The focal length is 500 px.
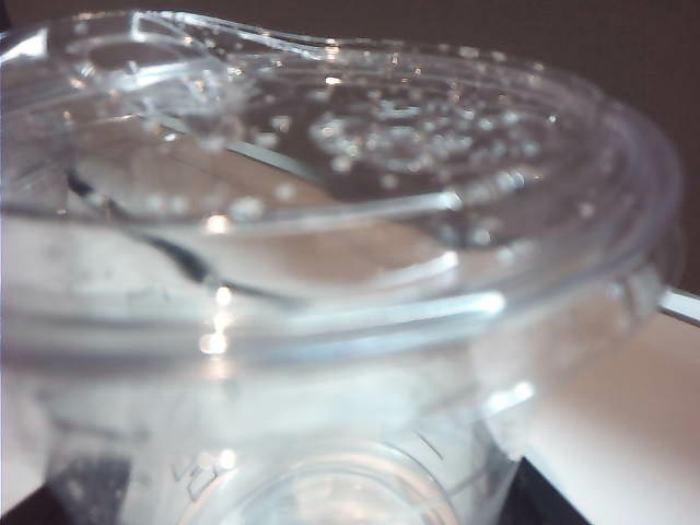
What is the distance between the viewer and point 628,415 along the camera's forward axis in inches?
8.13

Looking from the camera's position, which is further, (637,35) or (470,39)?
(470,39)

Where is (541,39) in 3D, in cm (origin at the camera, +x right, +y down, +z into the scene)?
(9.3, -11.0, 25.0)

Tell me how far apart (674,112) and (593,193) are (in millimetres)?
98

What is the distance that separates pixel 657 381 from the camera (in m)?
0.223

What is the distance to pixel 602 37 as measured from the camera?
0.231 meters

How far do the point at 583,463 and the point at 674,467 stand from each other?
3.3cm

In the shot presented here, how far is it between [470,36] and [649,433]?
21.3cm

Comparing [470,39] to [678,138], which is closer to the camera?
[678,138]

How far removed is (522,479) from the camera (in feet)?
0.276

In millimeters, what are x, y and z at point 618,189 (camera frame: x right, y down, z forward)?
(164, -45, 313)

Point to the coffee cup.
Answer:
[329, 273]

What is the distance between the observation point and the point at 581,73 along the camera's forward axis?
0.244 metres

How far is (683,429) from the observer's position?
0.200 metres

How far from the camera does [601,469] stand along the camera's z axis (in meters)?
0.185

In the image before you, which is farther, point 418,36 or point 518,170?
point 518,170

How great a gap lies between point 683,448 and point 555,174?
0.618 ft

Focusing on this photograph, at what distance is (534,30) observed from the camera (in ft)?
0.821
